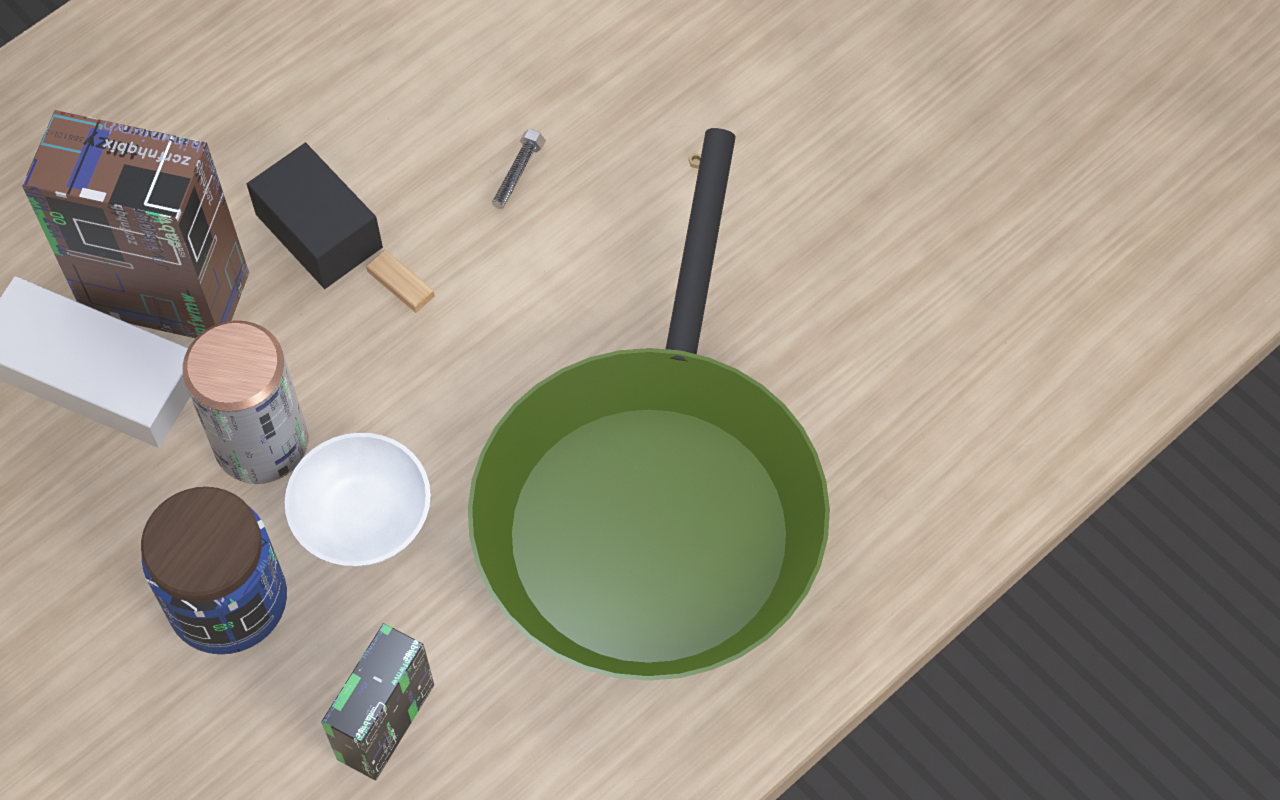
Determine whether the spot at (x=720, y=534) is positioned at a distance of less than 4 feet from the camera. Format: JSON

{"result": false}

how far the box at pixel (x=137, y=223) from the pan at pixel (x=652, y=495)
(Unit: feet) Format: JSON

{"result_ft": 1.3}

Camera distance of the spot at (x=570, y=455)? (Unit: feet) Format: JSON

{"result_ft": 5.2}

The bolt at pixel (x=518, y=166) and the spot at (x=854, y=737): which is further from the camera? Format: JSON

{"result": "spot at (x=854, y=737)"}

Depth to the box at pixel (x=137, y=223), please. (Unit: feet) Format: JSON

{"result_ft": 4.9}

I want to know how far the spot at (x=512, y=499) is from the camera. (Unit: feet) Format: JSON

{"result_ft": 5.1}

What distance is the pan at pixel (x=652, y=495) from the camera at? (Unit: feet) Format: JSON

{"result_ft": 5.1}

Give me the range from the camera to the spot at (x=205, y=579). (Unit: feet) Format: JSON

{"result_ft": 4.7}

